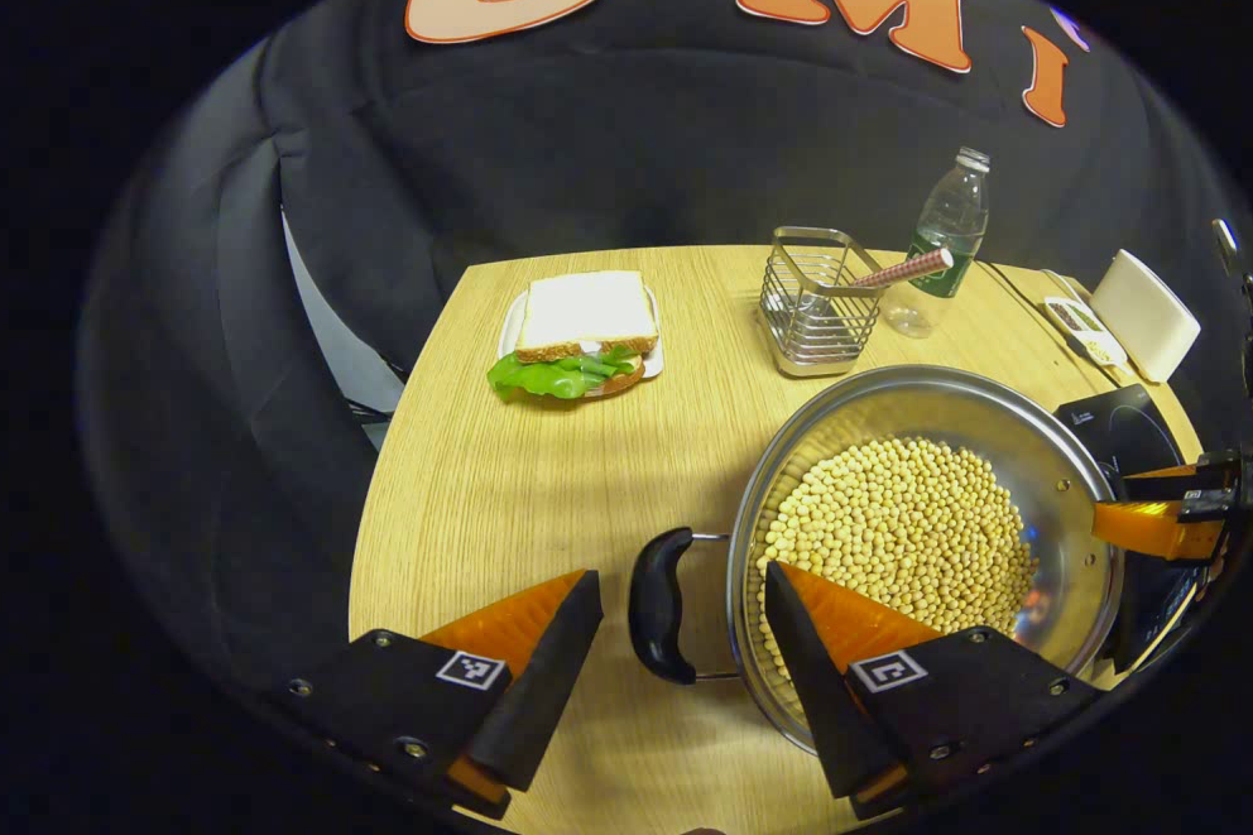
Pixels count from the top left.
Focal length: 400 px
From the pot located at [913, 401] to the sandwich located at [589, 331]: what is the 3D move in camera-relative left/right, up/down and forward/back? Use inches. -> 7.9 left; 2.0 up; 1.3 forward
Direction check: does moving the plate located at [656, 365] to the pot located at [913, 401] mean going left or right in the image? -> right
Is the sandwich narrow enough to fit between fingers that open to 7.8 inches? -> yes
